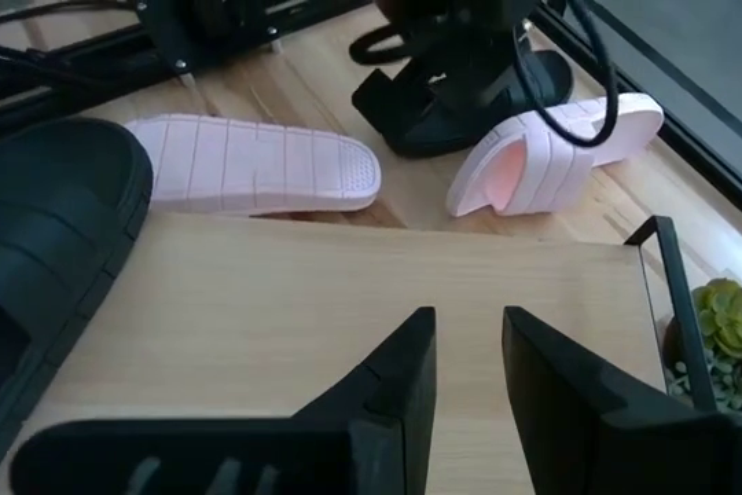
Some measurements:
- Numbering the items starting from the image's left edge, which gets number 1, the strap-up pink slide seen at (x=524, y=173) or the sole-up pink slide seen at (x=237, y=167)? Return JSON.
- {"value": "the sole-up pink slide"}
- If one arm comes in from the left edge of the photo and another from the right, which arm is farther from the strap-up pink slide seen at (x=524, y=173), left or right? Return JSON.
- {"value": "left"}
